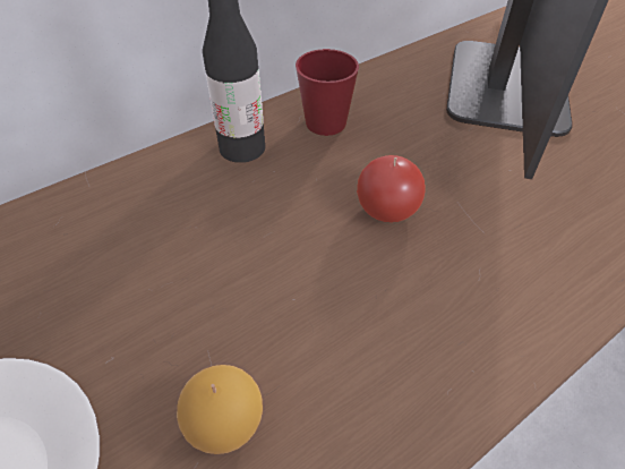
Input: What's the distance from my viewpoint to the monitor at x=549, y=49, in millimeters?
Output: 509mm.
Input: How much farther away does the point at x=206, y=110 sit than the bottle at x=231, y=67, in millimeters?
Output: 436mm.
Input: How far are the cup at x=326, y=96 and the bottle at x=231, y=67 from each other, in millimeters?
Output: 132mm.
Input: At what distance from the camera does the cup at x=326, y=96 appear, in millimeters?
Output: 630mm.
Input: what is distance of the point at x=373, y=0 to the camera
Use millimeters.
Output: 1059mm.
